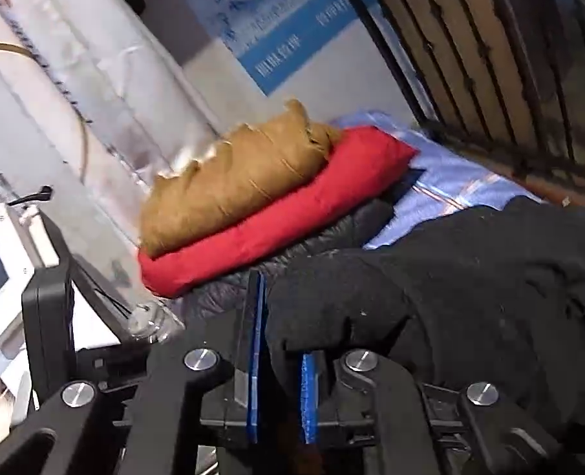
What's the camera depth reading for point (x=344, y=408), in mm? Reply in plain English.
It's roughly 76mm from the lens.
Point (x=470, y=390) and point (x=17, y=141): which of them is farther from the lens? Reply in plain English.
I think point (x=17, y=141).
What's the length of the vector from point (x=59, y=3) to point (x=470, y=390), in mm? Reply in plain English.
Just about 788mm.
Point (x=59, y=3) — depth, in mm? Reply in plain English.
Depth: 535mm.
